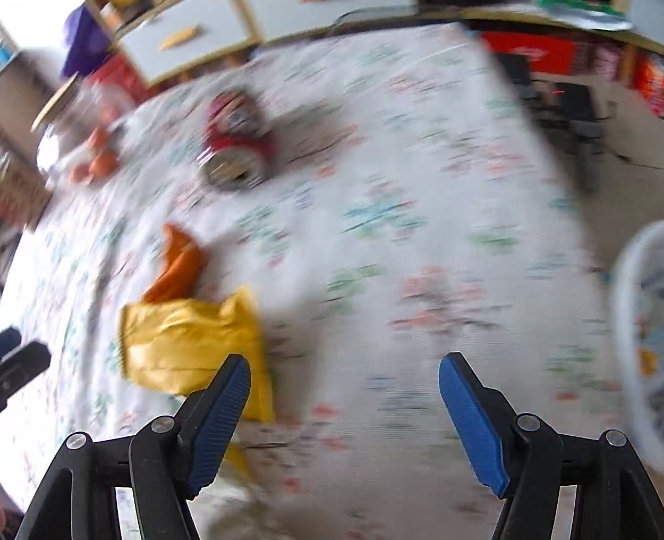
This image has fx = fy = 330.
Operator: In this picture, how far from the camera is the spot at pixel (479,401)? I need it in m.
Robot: 0.079 m
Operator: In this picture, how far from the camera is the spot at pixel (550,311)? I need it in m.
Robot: 0.144 m
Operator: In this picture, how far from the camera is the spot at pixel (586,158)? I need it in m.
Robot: 0.454 m
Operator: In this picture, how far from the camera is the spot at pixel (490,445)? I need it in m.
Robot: 0.065 m
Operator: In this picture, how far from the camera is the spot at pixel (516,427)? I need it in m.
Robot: 0.067 m
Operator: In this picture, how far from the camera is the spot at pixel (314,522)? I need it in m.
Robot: 0.130 m
